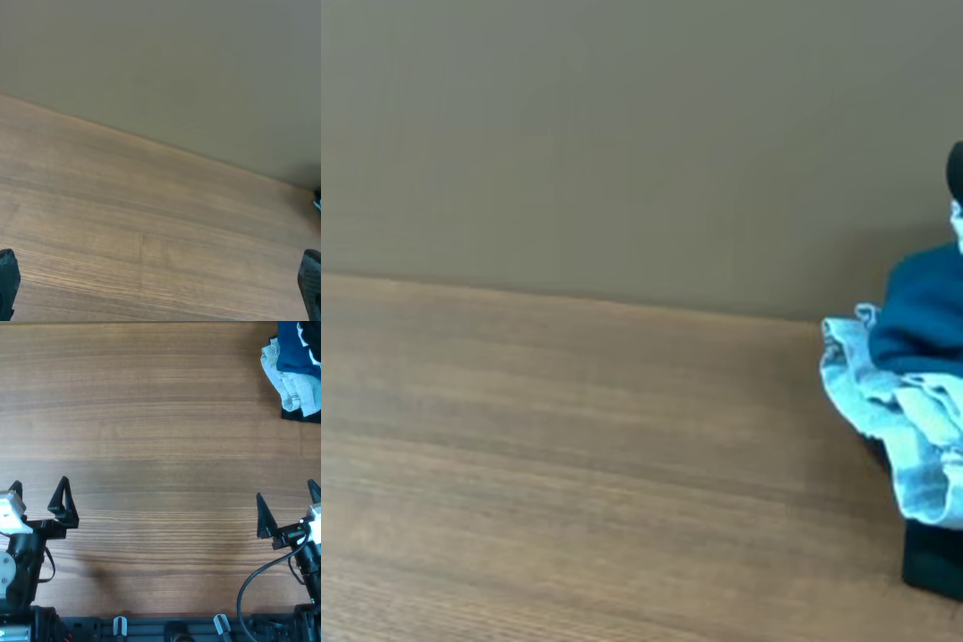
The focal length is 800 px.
measured depth of the spot at (673, 10):
546mm
direct distance the spot at (843, 517)–the plain wall at (457, 59):
424mm
closest to lens, the spot at (840, 556) or the plain wall at (457, 59):
the spot at (840, 556)
3D distance between the spot at (840, 556) and the spot at (408, 280):
457mm
